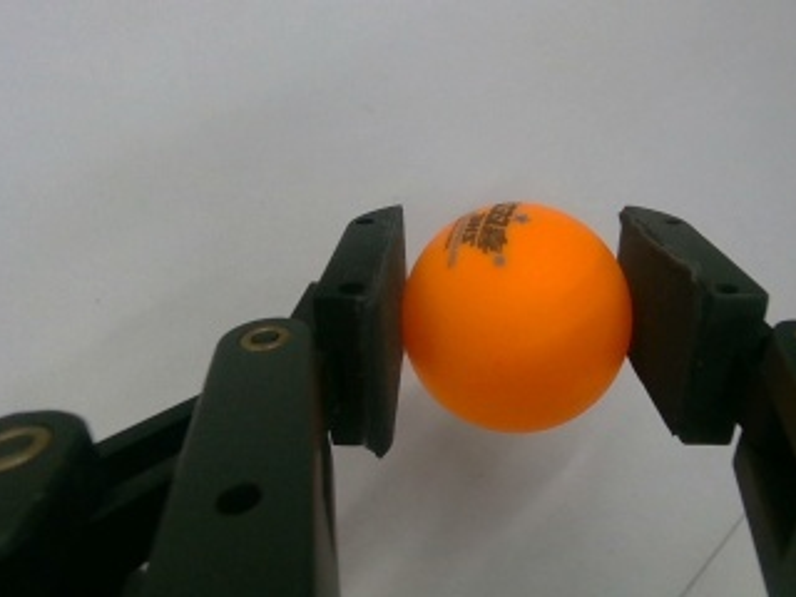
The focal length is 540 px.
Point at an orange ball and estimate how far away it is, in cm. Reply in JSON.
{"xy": [516, 319], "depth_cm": 7.3}
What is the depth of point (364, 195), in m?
0.16
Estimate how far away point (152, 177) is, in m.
0.15
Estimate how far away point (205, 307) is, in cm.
13.5
